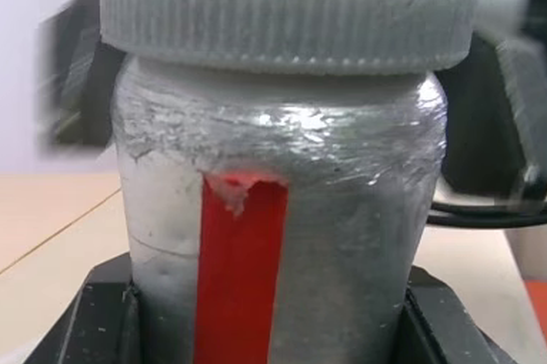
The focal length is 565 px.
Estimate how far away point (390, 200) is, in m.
0.064
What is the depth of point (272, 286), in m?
0.065
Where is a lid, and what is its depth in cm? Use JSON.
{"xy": [286, 16], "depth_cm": 5.7}
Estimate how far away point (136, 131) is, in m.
0.068
